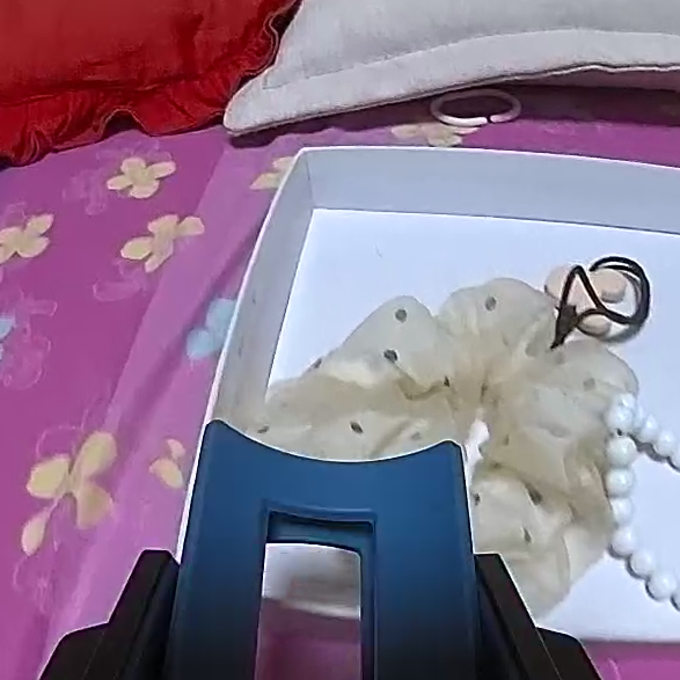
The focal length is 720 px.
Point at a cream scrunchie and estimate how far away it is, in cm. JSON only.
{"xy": [414, 380], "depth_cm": 21.6}
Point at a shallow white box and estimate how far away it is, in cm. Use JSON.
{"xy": [362, 228], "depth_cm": 31.4}
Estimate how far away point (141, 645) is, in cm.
9.2
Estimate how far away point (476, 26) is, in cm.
33.3
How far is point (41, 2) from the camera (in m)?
0.377
